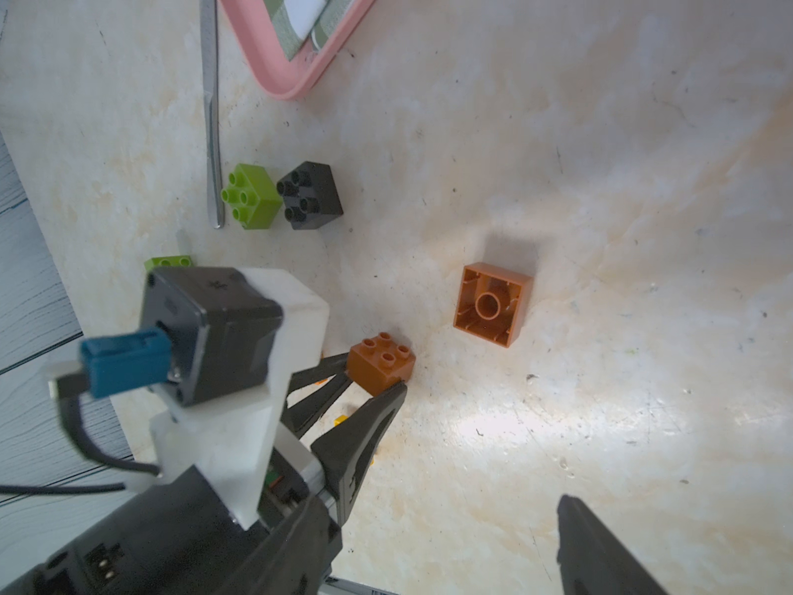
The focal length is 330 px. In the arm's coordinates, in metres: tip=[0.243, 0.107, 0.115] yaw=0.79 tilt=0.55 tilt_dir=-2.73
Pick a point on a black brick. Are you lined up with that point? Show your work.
Black brick: pixel (311, 195)
Spot straight below the gripper: (539, 368)
Error right in the image ~ -0.142 m
Error up in the image ~ 0.086 m
Image right, in the arm's axes = (cos(yaw), sin(yaw)) = (cos(0.79), sin(0.79)) = (0.704, 0.710)
Image up, in the arm's axes = (-sin(yaw), cos(yaw)) = (-0.710, 0.704)
Move = error right * image right + error up * image up = -0.142 * (0.704, 0.710) + 0.086 * (-0.710, 0.704) = (-0.161, -0.040) m
Goal = tip + move = (0.243, 0.107) + (-0.161, -0.040) = (0.082, 0.067) m
Length of the move = sqrt((-0.161)**2 + (-0.040)**2) = 0.166 m
Lined up (within 0.02 m)? 0.166 >= 0.02, so no
